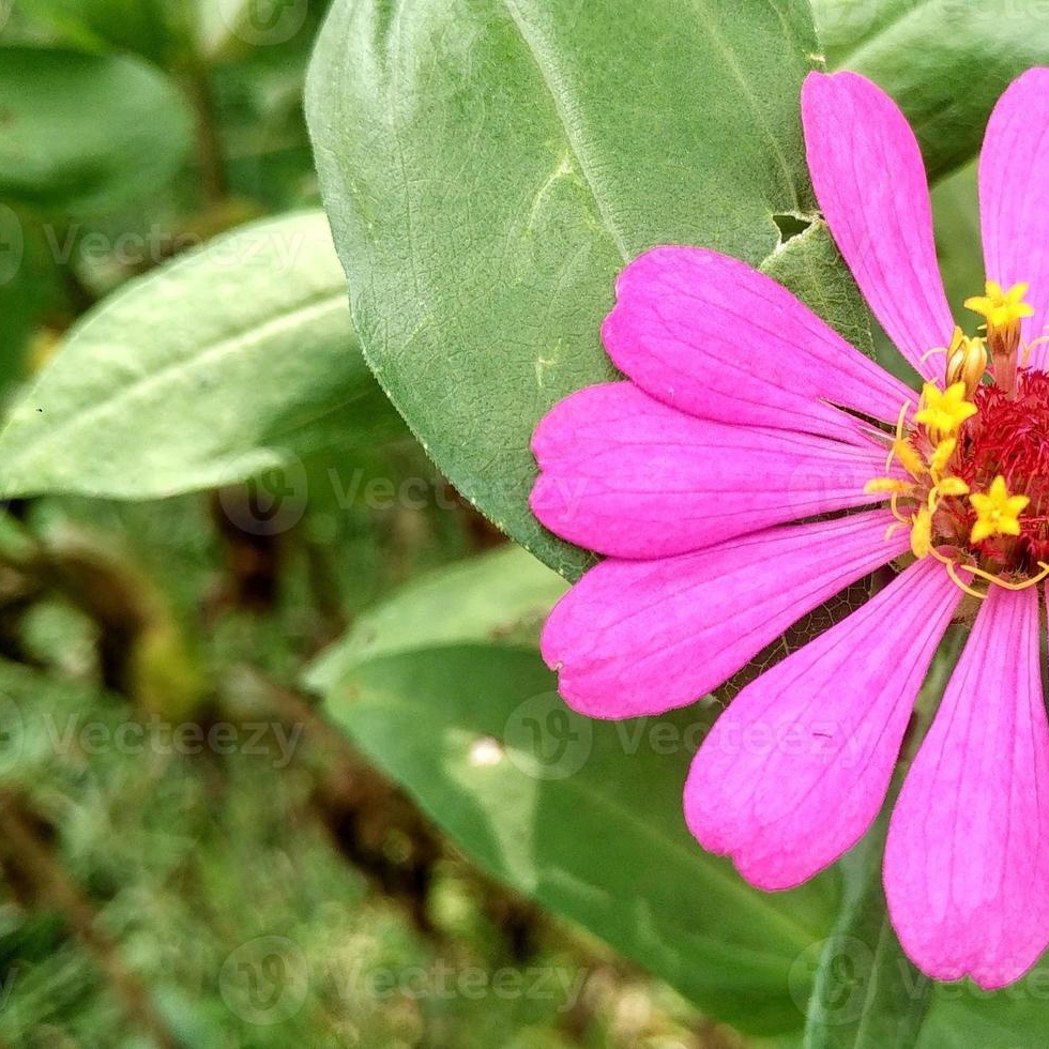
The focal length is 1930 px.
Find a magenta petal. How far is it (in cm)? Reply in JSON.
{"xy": [983, 815], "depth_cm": 11.4}
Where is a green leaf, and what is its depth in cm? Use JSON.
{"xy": [586, 822], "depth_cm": 15.3}
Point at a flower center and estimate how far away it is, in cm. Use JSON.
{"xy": [1040, 459], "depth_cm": 12.7}
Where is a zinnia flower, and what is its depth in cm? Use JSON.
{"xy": [1016, 538], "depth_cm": 12.5}
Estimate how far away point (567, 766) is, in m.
0.154
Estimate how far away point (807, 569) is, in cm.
12.1
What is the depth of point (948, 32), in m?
0.134
